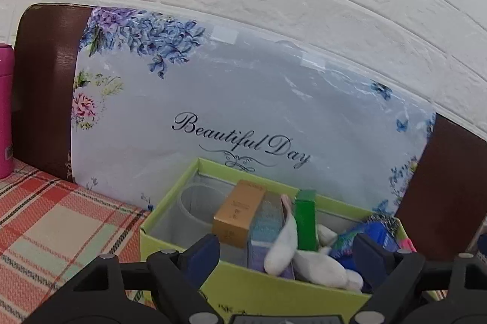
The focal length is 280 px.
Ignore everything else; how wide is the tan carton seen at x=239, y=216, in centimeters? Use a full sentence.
The tan carton seen at x=239, y=216 has a width of 3.1 cm.
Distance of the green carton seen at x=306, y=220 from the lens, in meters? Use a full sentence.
The distance between the lens and the green carton seen at x=306, y=220 is 0.262 m.
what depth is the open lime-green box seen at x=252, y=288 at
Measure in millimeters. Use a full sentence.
The open lime-green box seen at x=252, y=288 lies at roughly 205 mm from the camera.
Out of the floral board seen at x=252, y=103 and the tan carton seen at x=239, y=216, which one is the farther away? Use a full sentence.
Looking at the floral board seen at x=252, y=103 and the tan carton seen at x=239, y=216, the one further back is the floral board.
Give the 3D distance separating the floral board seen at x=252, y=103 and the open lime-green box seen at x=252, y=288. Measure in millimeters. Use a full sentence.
Going straight from the floral board seen at x=252, y=103 to the open lime-green box seen at x=252, y=288 covers 205 mm.
